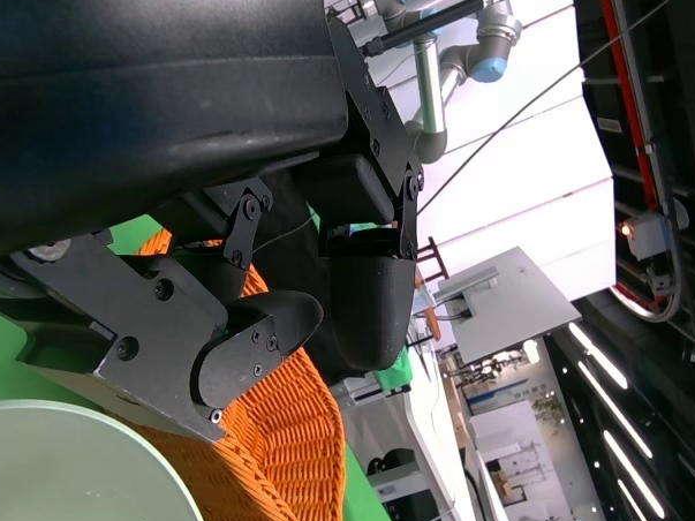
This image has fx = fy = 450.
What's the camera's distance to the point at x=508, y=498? ~4.81 metres
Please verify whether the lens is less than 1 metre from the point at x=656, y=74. no
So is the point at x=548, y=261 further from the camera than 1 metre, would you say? yes
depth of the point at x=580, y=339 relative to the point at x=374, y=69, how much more ~2.91 metres
